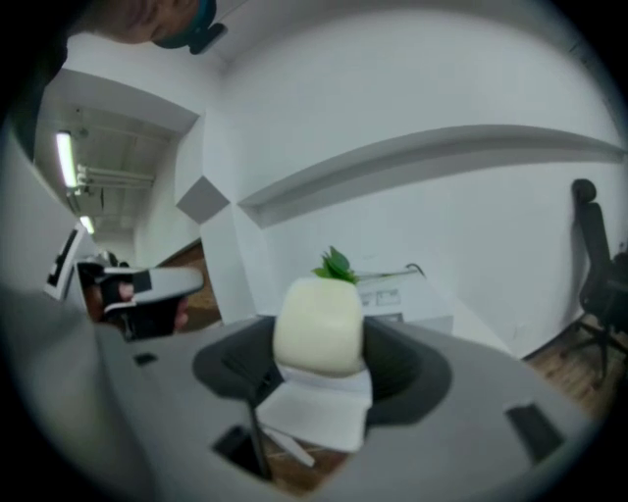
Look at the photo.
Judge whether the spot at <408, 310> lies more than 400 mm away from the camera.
nope

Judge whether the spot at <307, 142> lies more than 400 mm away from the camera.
yep

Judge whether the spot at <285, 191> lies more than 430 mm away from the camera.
yep

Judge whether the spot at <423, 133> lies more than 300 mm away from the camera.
yep

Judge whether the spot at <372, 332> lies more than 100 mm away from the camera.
nope

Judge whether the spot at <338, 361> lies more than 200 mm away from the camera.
nope

